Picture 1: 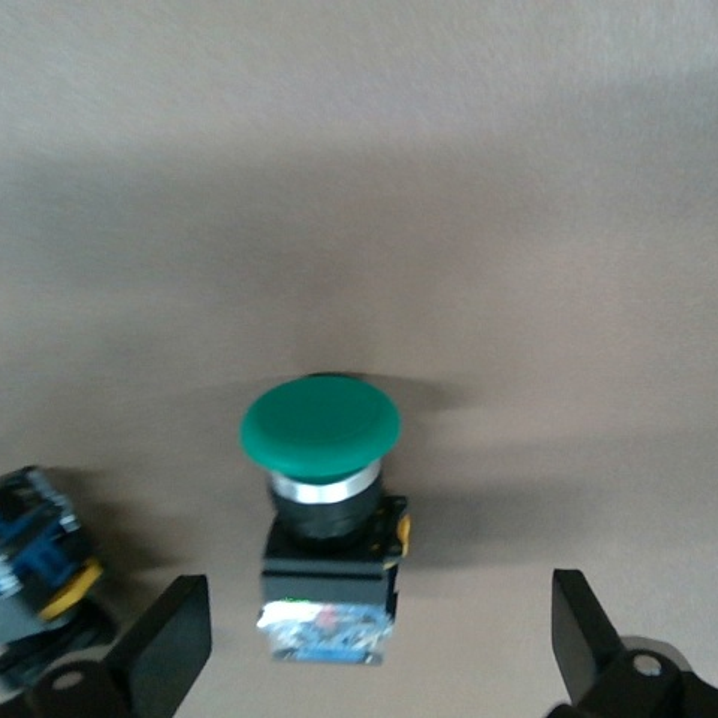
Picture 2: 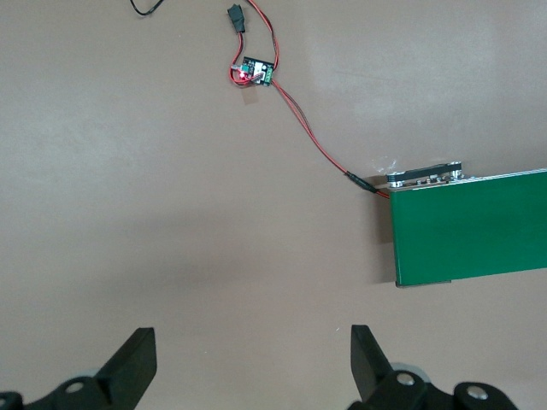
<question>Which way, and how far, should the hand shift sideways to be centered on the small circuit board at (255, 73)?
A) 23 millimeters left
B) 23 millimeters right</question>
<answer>A)</answer>
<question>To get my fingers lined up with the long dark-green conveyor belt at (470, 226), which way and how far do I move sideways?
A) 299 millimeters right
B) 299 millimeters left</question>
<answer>A)</answer>
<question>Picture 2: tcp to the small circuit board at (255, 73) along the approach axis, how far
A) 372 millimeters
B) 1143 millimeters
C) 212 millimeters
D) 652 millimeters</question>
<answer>A)</answer>
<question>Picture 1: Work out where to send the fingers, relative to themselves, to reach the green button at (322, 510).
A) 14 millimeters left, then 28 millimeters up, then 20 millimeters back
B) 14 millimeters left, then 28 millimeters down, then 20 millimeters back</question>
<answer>A)</answer>
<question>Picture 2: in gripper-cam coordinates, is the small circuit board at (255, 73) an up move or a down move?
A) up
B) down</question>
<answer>A)</answer>
